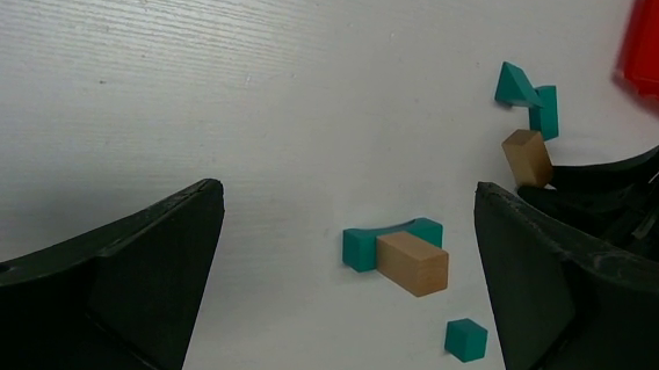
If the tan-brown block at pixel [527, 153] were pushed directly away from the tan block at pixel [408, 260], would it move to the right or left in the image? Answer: Right.
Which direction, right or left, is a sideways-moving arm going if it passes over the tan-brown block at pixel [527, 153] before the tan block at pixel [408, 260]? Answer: Left.
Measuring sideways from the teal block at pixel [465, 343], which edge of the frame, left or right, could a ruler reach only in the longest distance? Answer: Left.
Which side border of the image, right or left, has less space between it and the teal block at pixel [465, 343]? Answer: Right.
